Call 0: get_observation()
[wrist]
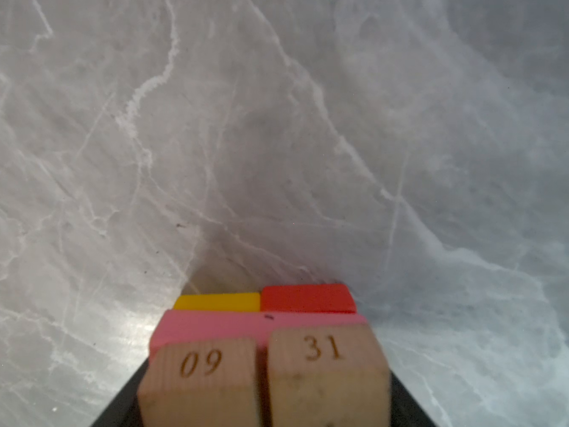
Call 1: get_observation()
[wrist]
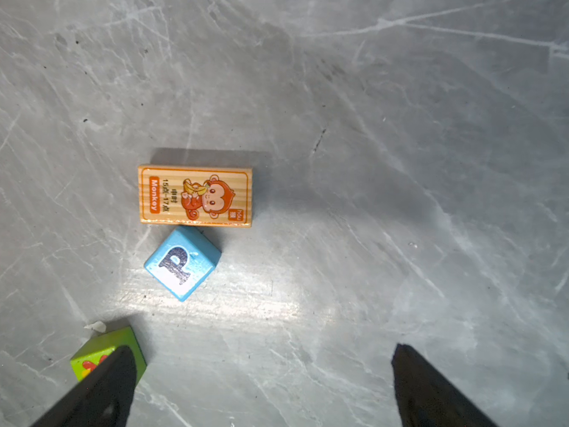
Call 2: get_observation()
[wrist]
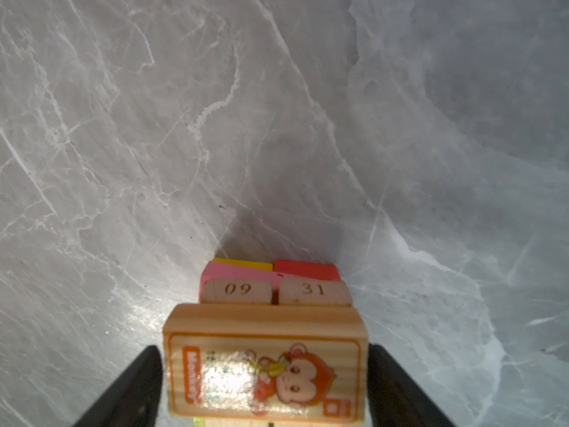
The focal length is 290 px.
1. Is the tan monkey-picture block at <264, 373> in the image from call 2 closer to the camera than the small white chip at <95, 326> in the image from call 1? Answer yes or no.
Yes.
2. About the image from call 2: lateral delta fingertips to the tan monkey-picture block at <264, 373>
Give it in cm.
0.1 centimeters to the right.
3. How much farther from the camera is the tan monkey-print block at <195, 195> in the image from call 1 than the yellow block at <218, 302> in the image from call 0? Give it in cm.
5.6 centimeters.
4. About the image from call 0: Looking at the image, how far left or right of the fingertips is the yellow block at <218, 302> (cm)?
1.4 centimeters to the left.
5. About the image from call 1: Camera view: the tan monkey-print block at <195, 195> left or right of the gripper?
Left.
